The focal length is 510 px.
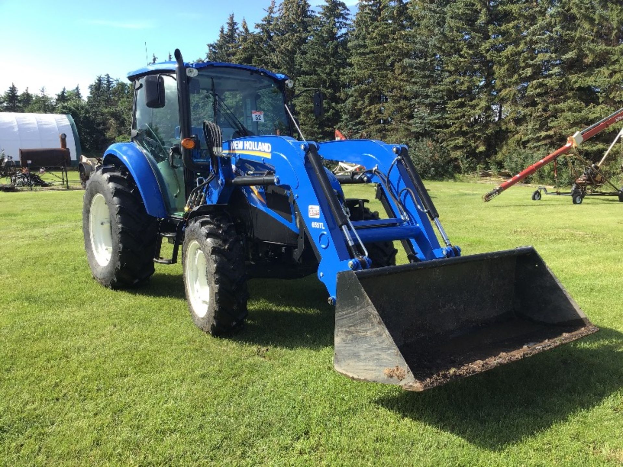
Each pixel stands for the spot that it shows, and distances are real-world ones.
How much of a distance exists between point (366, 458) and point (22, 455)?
1.81 metres

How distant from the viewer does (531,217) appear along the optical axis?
1225 cm

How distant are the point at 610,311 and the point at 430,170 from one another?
2753cm

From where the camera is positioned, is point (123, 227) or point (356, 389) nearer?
point (356, 389)

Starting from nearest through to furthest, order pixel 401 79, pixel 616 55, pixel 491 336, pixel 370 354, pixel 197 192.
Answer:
pixel 370 354 < pixel 491 336 < pixel 197 192 < pixel 616 55 < pixel 401 79

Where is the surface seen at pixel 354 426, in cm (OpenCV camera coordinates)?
(25, 113, 298)

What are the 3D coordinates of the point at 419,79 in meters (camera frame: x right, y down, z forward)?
(7.31, -10.38, 34.47)

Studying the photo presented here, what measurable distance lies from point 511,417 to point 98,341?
10.5 feet

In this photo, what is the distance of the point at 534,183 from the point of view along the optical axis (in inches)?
1014

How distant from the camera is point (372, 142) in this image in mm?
4523

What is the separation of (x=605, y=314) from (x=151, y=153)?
498cm

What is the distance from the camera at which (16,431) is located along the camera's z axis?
2.92m

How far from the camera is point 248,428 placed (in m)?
2.94

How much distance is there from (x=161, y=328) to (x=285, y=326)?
44.1 inches

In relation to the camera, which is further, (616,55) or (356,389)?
(616,55)

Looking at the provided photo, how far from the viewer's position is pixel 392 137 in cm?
3566

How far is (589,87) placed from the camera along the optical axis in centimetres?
2725

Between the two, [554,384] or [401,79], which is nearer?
[554,384]

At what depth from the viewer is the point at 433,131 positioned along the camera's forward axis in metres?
34.7

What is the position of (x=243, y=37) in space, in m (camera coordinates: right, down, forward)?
(-7.09, -20.50, 53.25)

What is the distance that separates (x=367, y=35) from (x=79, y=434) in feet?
128

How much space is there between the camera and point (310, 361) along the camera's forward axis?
387cm

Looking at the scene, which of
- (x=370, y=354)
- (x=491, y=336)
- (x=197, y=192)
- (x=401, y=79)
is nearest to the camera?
(x=370, y=354)
